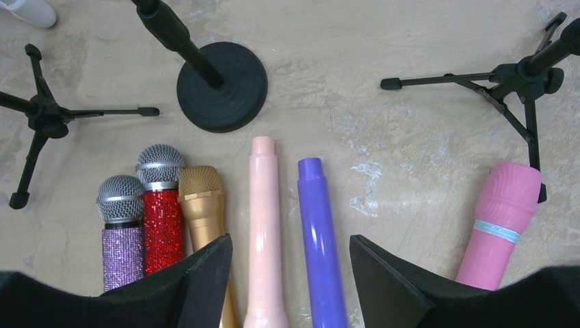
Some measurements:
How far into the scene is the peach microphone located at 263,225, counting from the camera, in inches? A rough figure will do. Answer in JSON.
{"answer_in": 12}
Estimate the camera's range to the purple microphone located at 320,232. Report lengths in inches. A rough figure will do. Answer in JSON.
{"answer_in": 11}
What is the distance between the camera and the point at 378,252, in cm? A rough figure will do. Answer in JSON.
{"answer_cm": 11}
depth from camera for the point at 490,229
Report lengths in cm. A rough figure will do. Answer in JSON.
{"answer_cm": 27}
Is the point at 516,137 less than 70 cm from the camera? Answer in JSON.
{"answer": true}
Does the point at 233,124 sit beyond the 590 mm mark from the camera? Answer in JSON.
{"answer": false}
